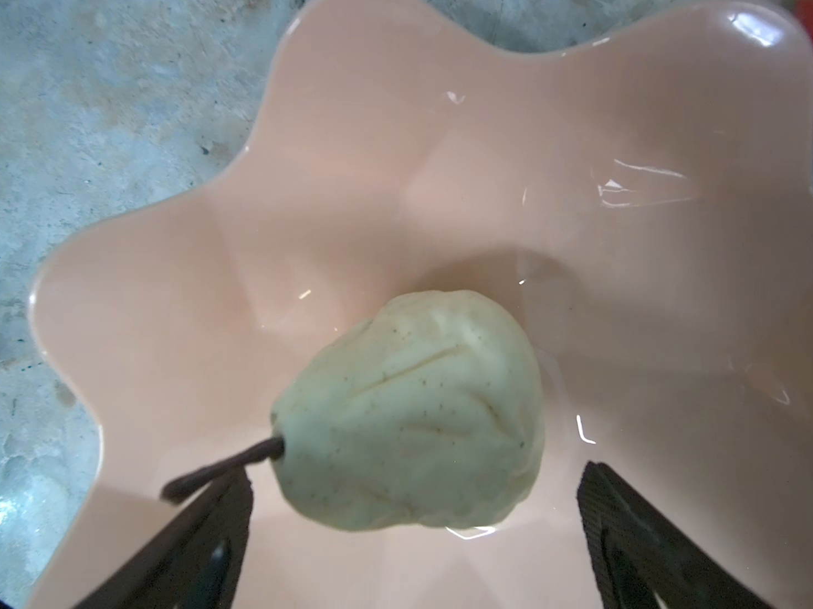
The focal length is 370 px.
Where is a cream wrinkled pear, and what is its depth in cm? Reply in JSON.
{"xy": [414, 411], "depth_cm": 8.2}
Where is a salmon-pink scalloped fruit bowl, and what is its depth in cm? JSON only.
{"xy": [442, 33], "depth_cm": 9.4}
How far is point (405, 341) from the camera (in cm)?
8.9
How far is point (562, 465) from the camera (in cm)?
15.2
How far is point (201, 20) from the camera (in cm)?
16.1
